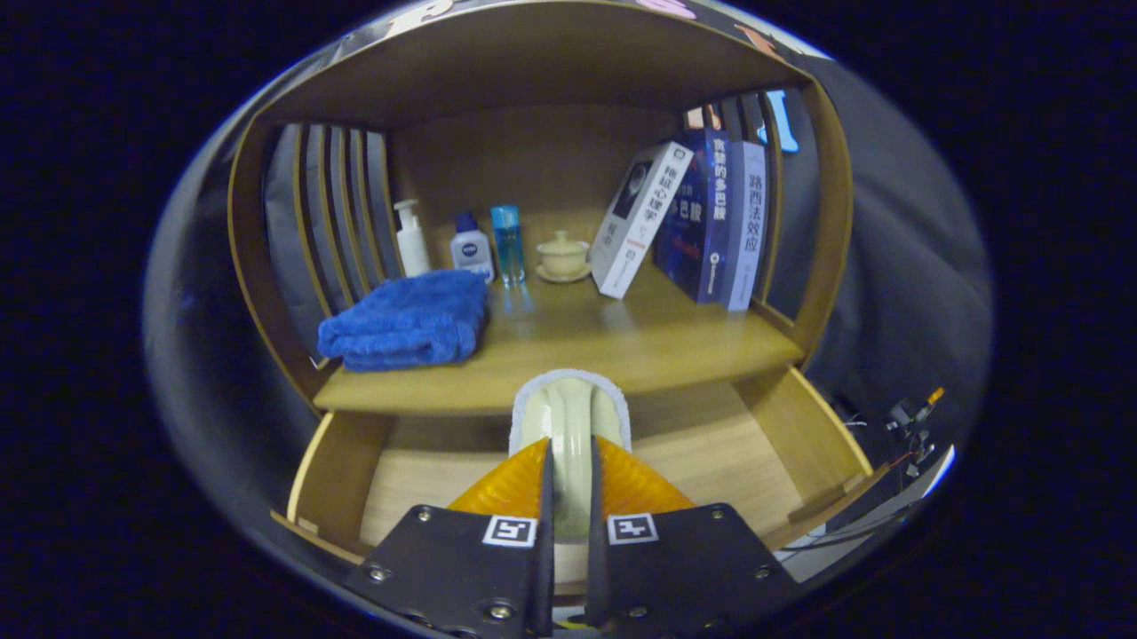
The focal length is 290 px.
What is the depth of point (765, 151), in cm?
21.8
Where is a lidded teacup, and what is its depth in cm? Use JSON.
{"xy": [562, 256], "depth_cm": 40.4}
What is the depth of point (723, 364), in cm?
25.2
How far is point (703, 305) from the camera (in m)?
0.36
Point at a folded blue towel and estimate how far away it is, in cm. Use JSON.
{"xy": [409, 321], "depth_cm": 24.0}
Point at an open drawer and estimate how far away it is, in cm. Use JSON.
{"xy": [711, 443], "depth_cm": 29.4}
